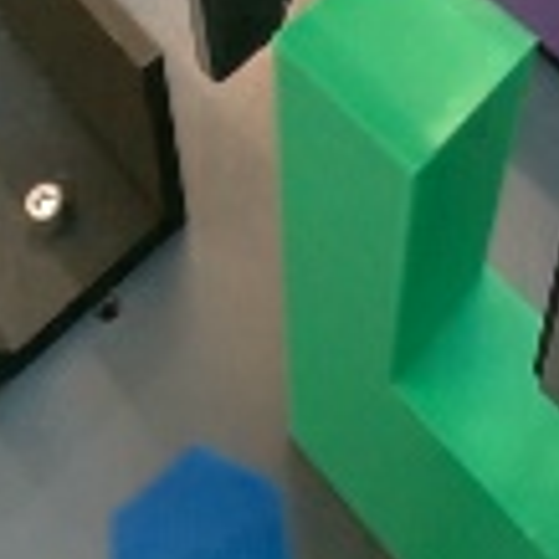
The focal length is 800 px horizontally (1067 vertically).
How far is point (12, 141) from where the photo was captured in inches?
9.83

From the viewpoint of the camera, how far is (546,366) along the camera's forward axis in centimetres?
14.2

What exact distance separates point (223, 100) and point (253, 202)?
34mm

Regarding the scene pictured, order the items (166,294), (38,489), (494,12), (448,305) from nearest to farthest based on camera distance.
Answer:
1. (494,12)
2. (448,305)
3. (38,489)
4. (166,294)

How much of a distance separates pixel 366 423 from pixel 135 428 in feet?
0.234

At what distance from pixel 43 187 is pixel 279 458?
8.9cm

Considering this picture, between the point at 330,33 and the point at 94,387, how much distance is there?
11.8cm

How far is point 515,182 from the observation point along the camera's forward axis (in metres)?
0.243

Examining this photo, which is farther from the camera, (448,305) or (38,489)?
(38,489)

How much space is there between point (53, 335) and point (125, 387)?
0.023 m

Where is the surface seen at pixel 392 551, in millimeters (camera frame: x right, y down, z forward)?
(28, 50, 191)

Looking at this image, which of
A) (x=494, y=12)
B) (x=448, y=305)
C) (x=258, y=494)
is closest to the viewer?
(x=258, y=494)

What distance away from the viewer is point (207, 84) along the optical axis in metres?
0.266

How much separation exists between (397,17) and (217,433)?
0.107 metres

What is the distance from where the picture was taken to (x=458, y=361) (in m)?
0.153

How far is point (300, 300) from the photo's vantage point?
16.4 cm

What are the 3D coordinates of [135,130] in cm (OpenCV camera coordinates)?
(-3.8, -3.0, 22.0)

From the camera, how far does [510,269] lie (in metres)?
0.228

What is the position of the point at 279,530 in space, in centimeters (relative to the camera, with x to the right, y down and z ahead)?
(0.0, 2.2, 9.1)

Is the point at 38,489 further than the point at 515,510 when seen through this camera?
Yes

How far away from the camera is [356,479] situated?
0.614ft

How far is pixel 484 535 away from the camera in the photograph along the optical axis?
0.150 metres
